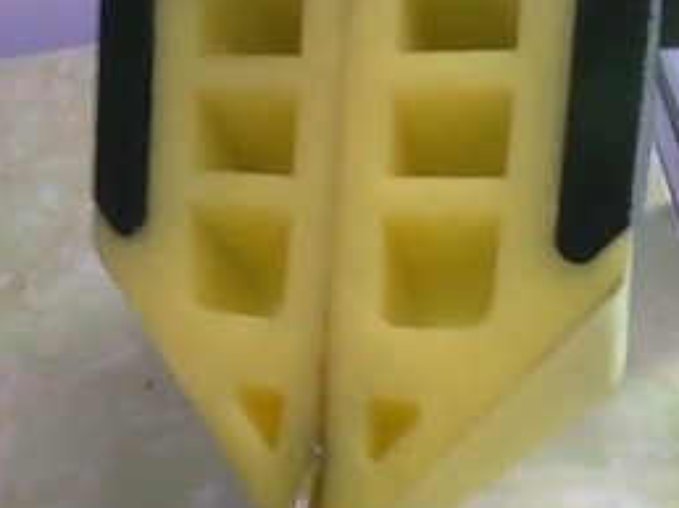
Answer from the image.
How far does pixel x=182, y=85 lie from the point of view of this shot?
99 mm

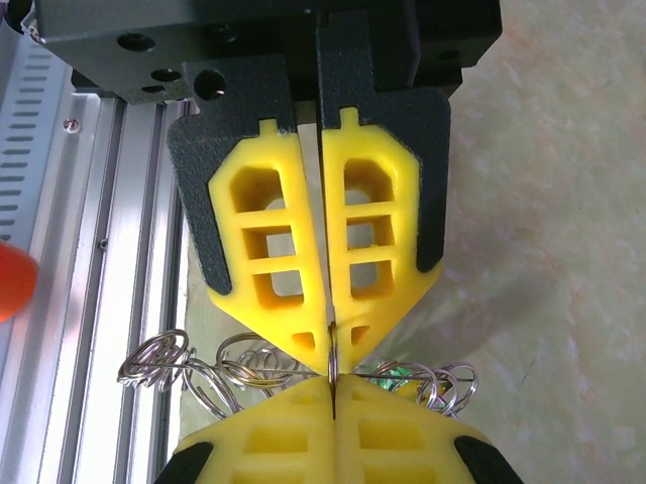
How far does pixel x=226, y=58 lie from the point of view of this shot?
79 mm

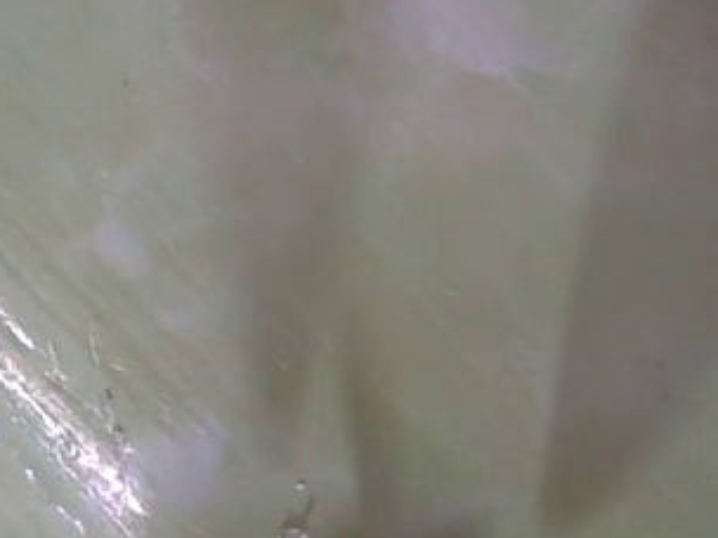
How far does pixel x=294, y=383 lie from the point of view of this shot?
100 mm

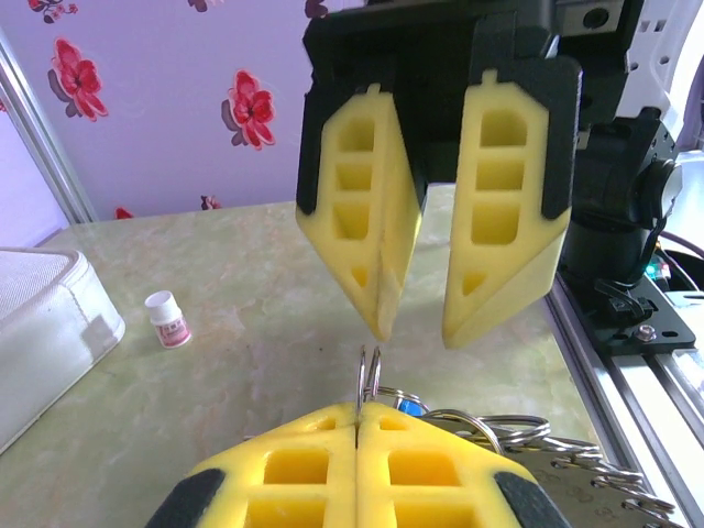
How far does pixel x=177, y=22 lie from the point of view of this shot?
615 mm

